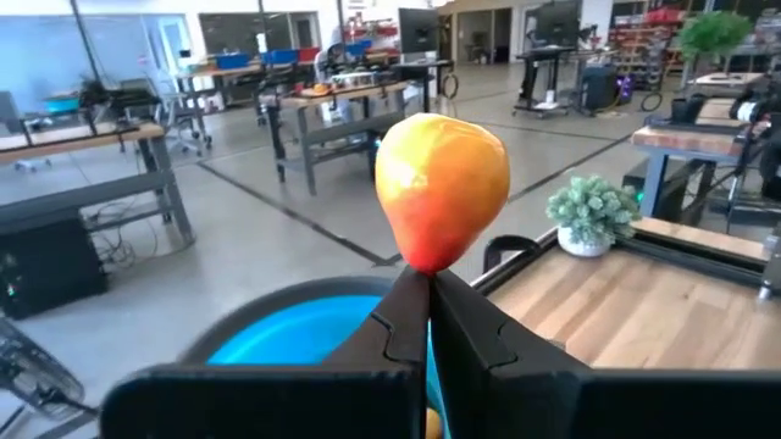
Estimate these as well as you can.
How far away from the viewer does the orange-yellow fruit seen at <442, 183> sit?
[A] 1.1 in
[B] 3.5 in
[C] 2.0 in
[B]

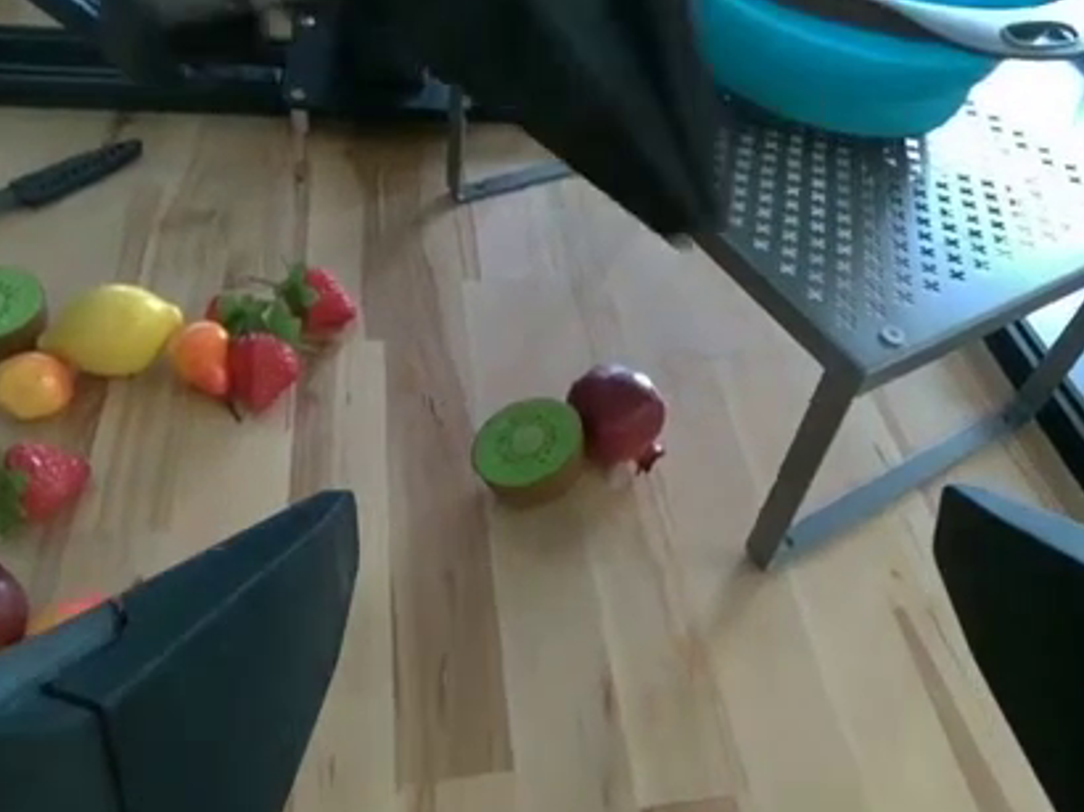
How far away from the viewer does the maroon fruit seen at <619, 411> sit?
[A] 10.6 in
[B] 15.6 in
[B]

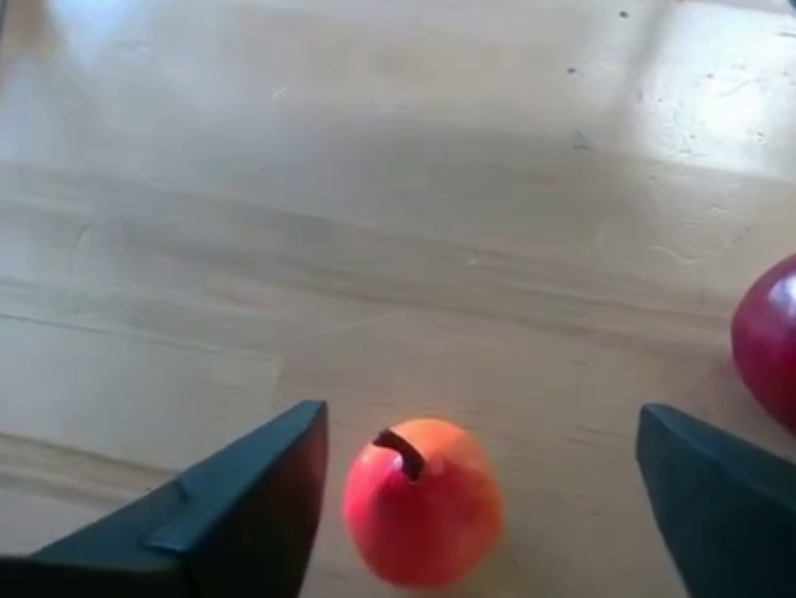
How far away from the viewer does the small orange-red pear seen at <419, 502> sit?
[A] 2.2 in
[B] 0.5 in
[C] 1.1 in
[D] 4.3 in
[D]

